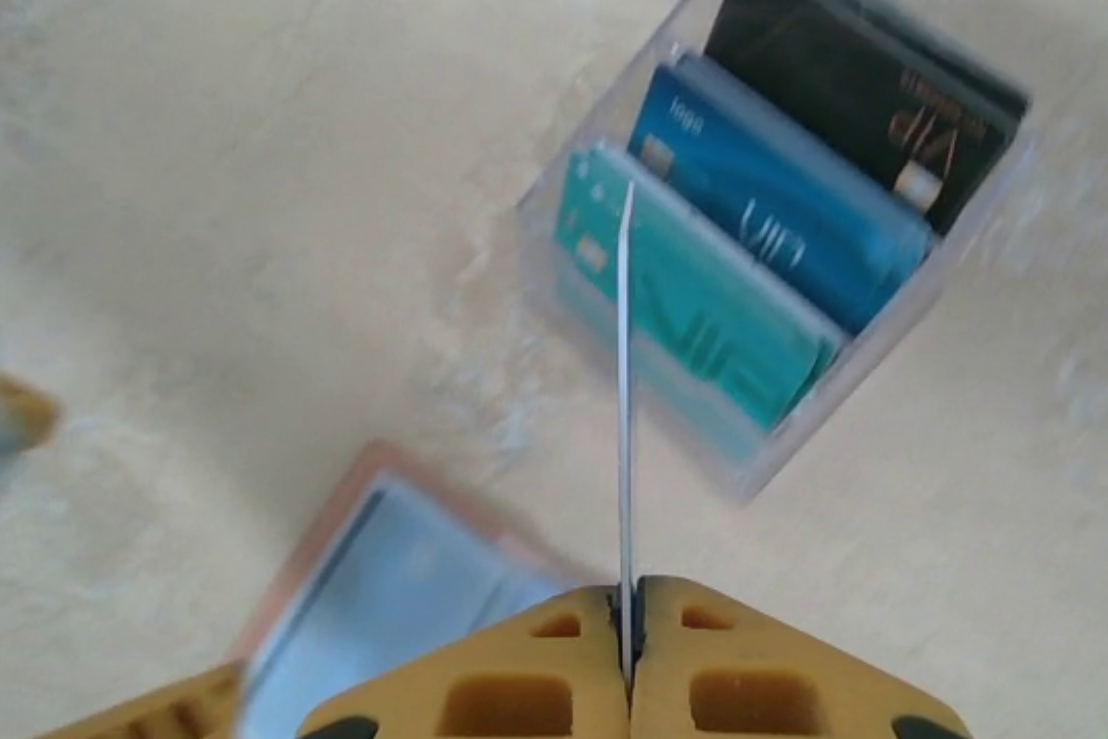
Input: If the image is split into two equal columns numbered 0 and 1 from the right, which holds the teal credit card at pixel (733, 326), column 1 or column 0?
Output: column 0
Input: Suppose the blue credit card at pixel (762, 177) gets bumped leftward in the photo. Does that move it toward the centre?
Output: yes
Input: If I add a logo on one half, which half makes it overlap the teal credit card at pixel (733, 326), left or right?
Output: right
